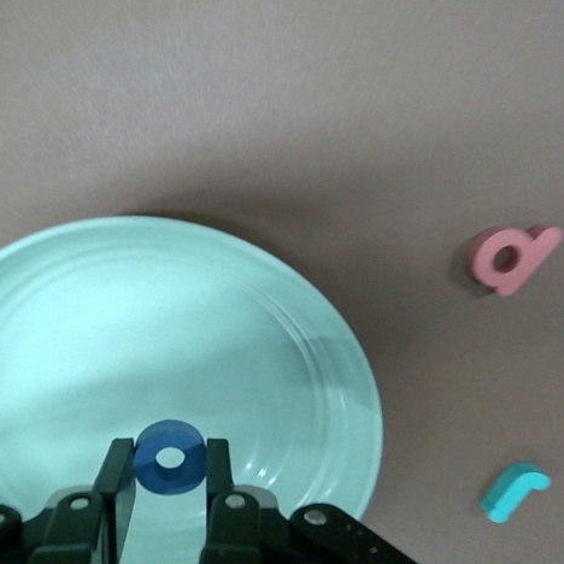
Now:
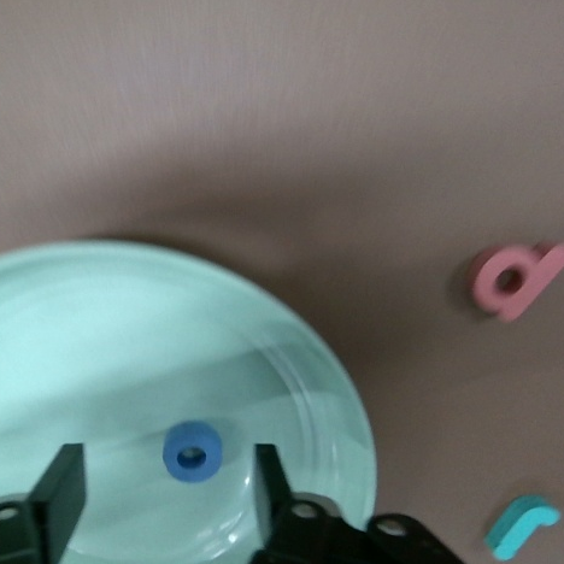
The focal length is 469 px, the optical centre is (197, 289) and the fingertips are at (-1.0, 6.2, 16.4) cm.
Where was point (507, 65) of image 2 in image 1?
[507, 60]
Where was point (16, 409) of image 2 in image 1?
[57, 388]
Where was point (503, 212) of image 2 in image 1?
[500, 196]
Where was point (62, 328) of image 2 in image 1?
[97, 301]
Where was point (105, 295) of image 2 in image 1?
[138, 268]
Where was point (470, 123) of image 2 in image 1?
[471, 115]
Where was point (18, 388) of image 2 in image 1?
[58, 366]
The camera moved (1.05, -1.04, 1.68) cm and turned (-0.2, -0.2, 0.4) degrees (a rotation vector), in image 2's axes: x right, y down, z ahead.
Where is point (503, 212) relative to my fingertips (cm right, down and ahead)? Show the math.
Match in image 1: (500, 196)
Lens distortion: small
With the camera's turn undone = (500, 196) rotated by (0.2, 0.2, -0.4) degrees = (502, 192)
Parallax in y = 192 − 212 = -20 px
Pixels from centre = 192 − 289 = -97 px
Depth = (focal length × move down − pixels from centre × move ahead) ÷ parallax = (469 × (-1.04) − (-97) × 1.68) ÷ (-20) = (-487.76 − (-162.96)) ÷ (-20) = -324.8 ÷ (-20) = 16.2 cm
Right of the camera = (x − centre x) × depth ÷ focal length = (503 − 197) × 16.2 ÷ 469 = 10.6 cm
Down from the camera = (y − centre y) × depth ÷ focal length = (212 − 289) × 16.2 ÷ 469 = -2.7 cm
From the fingertips = (right, down, depth) − fingertips = (10.6, -2.7, 16.2) − (-1.0, 6.2, 16.4) = (11.6, -8.9, -0.2) cm
Between the fingers? no
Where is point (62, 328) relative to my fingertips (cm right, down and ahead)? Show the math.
Match in image 1: (97, 301)
Lens distortion: small
With the camera's turn undone = (97, 301) rotated by (0.2, 0.2, -0.4) degrees = (99, 300)
Parallax in x = 99 − 62 = 37 px
Pixels from centre = 99 − 197 = -98 px
Depth = (focal length × move right − pixels from centre × move ahead) ÷ parallax = (469 × 1.05 − (-98) × 1.68) ÷ 37 = (492.45 − (-164.64)) ÷ 37 = 657.09 ÷ 37 = 17.8 cm
Right of the camera = (x − centre x) × depth ÷ focal length = (62 − 197) × 17.8 ÷ 469 = -5.1 cm
Down from the camera = (y − centre y) × depth ÷ focal length = (328 − 289) × 17.8 ÷ 469 = 1.5 cm
From the fingertips = (right, down, depth) − fingertips = (-5.1, 1.5, 17.8) − (-1.0, 6.2, 16.4) = (-4.1, -4.7, 1.4) cm
Between the fingers? no
